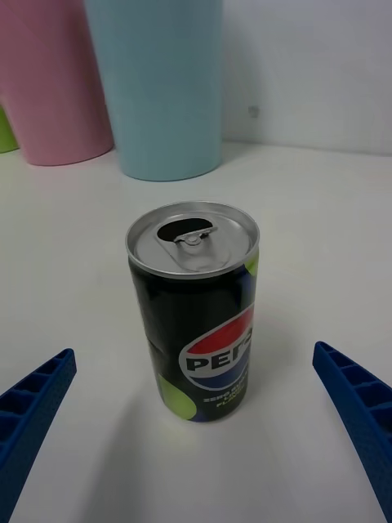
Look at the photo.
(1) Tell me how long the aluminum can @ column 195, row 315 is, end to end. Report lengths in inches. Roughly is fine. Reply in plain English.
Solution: The maximum extent of the aluminum can @ column 195, row 315 is roughly 4 in.
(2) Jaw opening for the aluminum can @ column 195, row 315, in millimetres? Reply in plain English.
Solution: Measured across, the aluminum can @ column 195, row 315 comes to 47 mm.
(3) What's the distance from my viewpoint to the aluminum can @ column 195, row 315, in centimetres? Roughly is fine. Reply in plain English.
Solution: The aluminum can @ column 195, row 315 has a depth from the camera of 12 cm.
